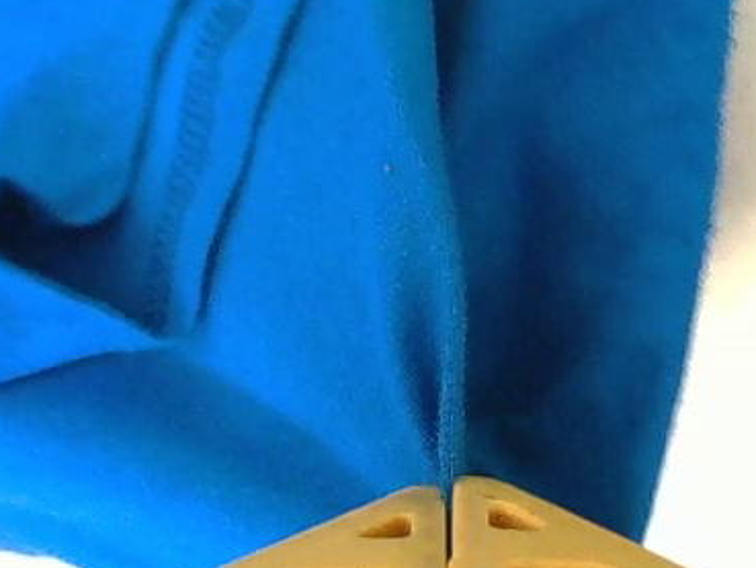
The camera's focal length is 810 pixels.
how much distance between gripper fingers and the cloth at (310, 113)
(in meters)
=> It's 0.090 meters.
